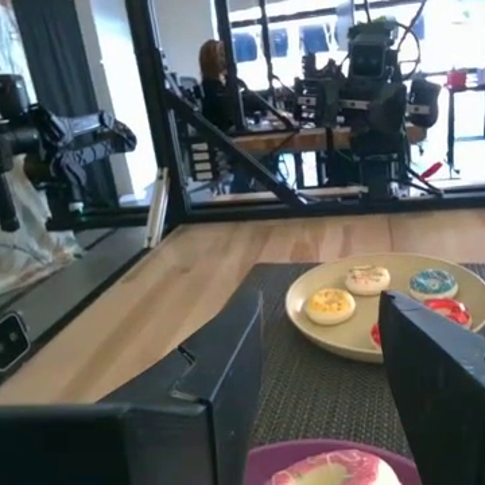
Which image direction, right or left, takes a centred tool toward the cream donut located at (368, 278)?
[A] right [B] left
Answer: A
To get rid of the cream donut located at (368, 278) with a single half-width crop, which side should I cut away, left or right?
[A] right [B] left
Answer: A
